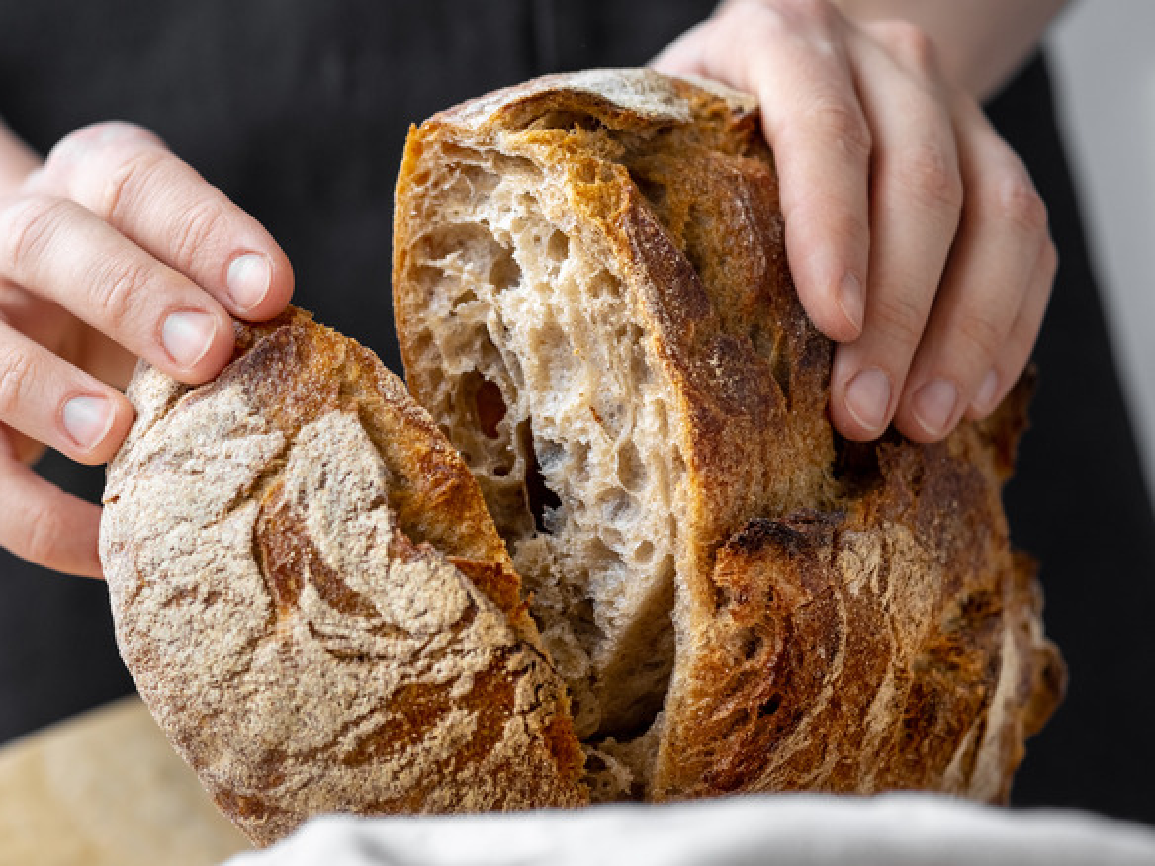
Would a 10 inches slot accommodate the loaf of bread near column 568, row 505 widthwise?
Yes

